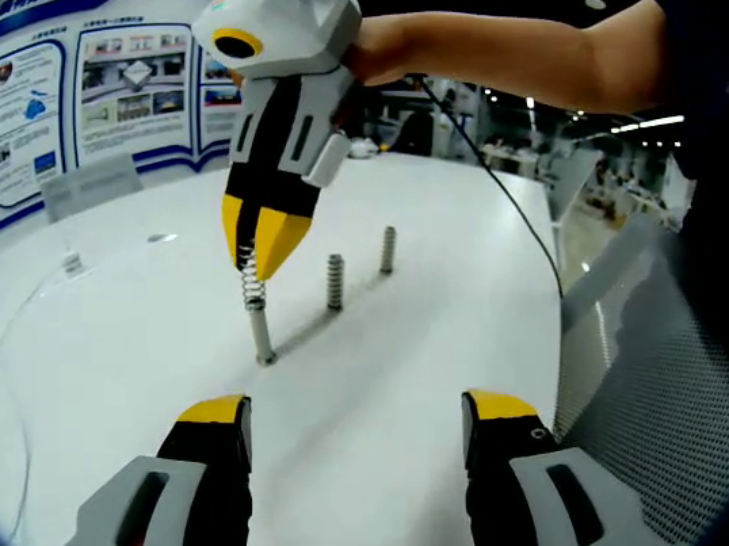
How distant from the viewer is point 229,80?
1738 millimetres

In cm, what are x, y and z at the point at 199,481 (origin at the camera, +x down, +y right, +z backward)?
(5.0, -3.8, -4.6)

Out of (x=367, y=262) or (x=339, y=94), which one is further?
(x=367, y=262)

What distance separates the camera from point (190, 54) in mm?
1360

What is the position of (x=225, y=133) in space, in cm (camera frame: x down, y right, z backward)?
(-113.5, -112.3, -194.0)

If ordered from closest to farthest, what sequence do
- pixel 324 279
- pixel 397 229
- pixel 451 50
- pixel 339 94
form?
1. pixel 339 94
2. pixel 451 50
3. pixel 324 279
4. pixel 397 229

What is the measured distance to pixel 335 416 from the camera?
0.178m

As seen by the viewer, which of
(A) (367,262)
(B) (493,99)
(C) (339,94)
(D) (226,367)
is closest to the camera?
(C) (339,94)

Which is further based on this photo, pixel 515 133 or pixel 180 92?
pixel 515 133

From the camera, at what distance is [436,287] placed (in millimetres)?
333

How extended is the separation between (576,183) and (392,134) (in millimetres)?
1749

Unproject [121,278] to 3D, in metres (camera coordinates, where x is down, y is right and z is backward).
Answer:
(0.011, -0.335, -0.292)

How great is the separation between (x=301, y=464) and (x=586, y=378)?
336mm

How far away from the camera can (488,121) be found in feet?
12.079

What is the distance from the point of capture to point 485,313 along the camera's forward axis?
292 mm

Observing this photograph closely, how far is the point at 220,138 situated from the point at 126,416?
7.752ft

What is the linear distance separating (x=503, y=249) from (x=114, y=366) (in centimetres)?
55.0

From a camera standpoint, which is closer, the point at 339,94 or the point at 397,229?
the point at 339,94

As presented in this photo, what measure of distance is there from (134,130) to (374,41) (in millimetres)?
2130

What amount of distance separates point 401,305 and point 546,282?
23.7 centimetres

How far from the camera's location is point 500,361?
0.230 meters

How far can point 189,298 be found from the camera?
0.275 meters

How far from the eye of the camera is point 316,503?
0.122 meters
